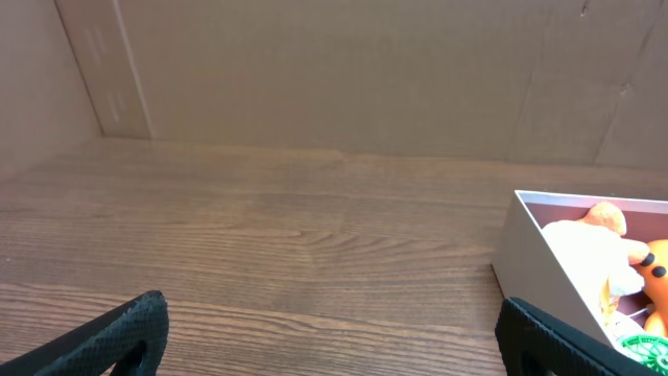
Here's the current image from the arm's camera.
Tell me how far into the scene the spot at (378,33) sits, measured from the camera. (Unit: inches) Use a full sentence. The spot at (378,33) lies at roughly 20.3 in from the camera.
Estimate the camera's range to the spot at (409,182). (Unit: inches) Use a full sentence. The camera is separated from the spot at (409,182) by 20.5 in.
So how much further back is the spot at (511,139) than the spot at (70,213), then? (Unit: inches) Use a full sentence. Depth-wise, the spot at (511,139) exceeds the spot at (70,213) by 5.7 in.
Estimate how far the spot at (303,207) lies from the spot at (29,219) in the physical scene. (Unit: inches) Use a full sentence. The vector from the spot at (29,219) to the spot at (303,207) has a length of 13.5 in.
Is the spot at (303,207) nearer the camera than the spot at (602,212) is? No.
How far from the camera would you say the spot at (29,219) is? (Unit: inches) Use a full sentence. The depth of the spot at (29,219) is 16.6 in.
